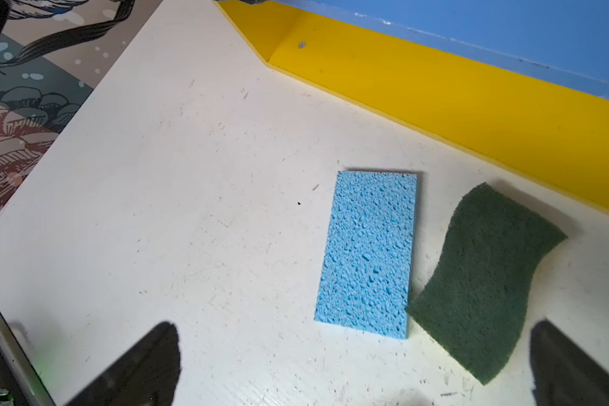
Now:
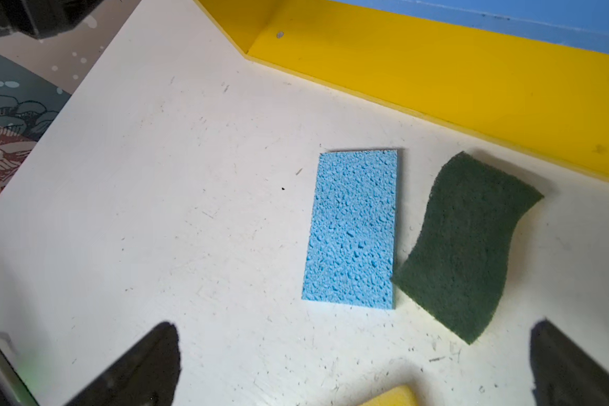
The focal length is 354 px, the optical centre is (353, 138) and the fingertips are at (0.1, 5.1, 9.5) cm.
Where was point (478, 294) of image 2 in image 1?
[495, 333]
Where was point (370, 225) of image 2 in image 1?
[386, 250]
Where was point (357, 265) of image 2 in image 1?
[371, 291]
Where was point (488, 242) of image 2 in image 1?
[507, 280]
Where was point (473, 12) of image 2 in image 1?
[511, 56]
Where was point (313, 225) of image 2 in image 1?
[328, 245]
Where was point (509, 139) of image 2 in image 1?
[533, 173]
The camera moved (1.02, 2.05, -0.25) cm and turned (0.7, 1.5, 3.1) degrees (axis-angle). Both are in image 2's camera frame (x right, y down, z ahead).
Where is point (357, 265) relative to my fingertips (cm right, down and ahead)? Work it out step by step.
In image 1: (371, 291)
Lens distortion: small, but non-square pixels can throw off triangulation
Depth ≈ 28.0 cm
Right of the camera ≈ 0.3 cm
Down from the camera ≈ 9.4 cm
Offset = (right, down, depth) − fingertips = (0.3, 9.4, 28.0) − (0.1, 5.1, 9.5) = (0.2, 4.3, 18.5) cm
Is that point where the fingertips would close? no
